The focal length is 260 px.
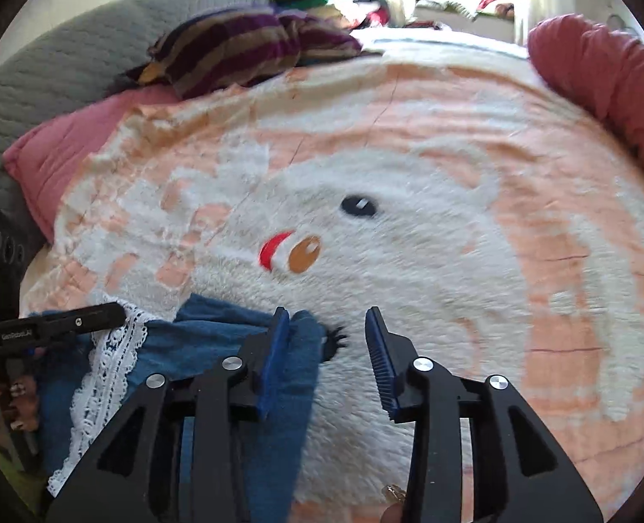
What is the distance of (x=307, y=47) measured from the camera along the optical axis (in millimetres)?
513

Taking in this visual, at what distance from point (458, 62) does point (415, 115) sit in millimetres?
436

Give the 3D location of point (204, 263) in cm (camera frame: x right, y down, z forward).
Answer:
(-10.1, 0.2, 20.7)

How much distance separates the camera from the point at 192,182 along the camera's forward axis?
0.298 meters

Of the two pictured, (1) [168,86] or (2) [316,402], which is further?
(1) [168,86]

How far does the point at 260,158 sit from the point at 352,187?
136 mm

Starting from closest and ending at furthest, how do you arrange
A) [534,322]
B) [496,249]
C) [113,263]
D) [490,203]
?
[534,322]
[496,249]
[490,203]
[113,263]

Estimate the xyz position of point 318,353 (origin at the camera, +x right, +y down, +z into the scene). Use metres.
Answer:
(-0.002, 0.044, 0.117)

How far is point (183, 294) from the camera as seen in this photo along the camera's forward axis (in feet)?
0.625

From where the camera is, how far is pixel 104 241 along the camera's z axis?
0.272 metres

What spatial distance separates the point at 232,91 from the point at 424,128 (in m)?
0.375

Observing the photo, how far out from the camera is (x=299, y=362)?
0.375 feet

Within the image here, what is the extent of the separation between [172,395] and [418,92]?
18.30 inches

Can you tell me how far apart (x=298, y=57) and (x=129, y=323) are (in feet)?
2.262

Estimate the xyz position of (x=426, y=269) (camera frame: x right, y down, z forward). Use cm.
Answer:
(6.9, 0.5, 16.2)

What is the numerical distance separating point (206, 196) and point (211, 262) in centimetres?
10.6

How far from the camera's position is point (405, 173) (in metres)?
0.223

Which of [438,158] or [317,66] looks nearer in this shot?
[438,158]

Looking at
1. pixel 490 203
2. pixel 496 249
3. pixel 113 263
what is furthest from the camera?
pixel 113 263

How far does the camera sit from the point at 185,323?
0.138 meters

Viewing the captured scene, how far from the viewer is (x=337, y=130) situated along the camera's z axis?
0.294 meters

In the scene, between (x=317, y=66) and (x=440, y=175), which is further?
(x=317, y=66)

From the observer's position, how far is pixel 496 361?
115 millimetres
